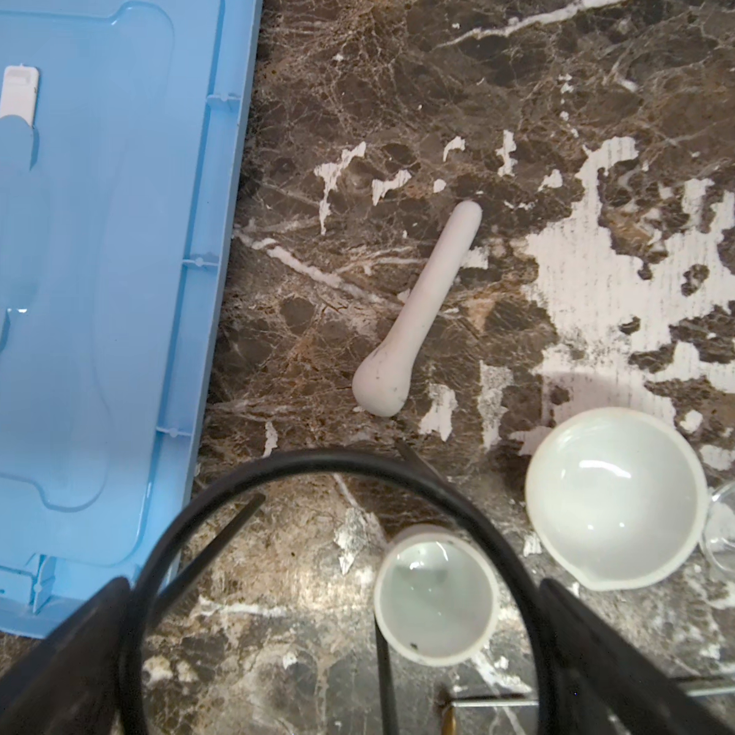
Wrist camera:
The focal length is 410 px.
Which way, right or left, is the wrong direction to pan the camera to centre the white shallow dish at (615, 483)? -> Left.
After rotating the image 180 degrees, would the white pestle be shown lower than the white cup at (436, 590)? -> Yes.
